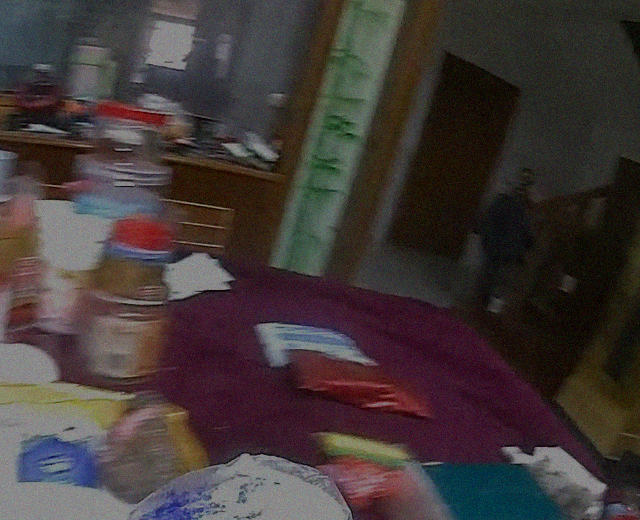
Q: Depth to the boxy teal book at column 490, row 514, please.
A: 0.356 m
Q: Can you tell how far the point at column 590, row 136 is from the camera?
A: 5.127 m
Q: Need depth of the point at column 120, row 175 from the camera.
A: 0.558 m
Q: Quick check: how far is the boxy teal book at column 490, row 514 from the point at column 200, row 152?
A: 1.177 m
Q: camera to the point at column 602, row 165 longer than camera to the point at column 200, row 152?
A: yep
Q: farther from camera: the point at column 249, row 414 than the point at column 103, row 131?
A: nope
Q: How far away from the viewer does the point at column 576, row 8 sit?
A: 4.665 m
